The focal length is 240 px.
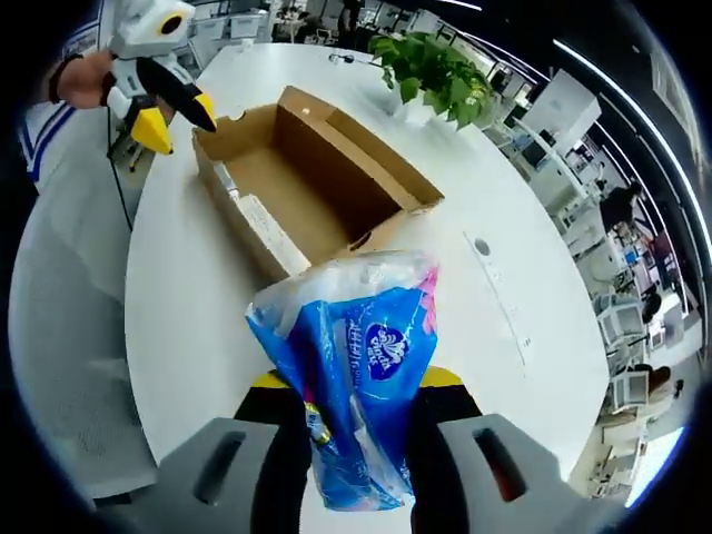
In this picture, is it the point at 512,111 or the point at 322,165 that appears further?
the point at 512,111

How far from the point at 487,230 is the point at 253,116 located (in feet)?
1.66

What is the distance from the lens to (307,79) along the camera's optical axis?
0.61 meters

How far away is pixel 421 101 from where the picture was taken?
515mm

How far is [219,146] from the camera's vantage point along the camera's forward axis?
29.5 centimetres

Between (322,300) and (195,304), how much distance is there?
229 mm

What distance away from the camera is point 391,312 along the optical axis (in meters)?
0.08

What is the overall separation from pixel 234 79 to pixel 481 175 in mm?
854

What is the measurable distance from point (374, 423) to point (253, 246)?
0.735ft

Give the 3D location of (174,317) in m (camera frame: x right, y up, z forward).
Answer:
(-0.213, -0.063, 0.207)

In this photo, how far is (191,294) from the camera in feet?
0.74

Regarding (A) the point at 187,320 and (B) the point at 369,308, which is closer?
(B) the point at 369,308

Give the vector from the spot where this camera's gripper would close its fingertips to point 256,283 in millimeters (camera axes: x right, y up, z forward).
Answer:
(-130, 32, 132)

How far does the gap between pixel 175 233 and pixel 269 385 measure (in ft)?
0.96

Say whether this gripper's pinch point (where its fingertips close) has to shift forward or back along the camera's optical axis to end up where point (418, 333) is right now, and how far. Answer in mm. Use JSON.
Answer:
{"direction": "back", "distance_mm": 47}

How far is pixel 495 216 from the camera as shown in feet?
1.62

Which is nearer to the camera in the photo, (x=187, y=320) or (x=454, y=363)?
(x=187, y=320)

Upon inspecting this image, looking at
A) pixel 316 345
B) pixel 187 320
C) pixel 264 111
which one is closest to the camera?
pixel 316 345

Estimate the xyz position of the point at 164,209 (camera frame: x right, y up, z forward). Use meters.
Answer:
(-0.293, 0.081, 0.260)

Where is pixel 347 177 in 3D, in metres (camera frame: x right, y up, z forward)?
(-0.012, 0.114, 0.297)

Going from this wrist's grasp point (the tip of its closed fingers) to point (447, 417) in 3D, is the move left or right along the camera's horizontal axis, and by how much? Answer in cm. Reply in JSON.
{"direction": "right", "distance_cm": 1.8}

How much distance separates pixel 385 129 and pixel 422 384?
23.76 inches

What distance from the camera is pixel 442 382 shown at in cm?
8.0

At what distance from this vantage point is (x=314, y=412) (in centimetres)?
6.9

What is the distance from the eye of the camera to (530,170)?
3074 mm

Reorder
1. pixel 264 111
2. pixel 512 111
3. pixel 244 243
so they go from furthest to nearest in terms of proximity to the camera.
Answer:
1. pixel 512 111
2. pixel 264 111
3. pixel 244 243

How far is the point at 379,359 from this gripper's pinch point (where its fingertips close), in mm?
59
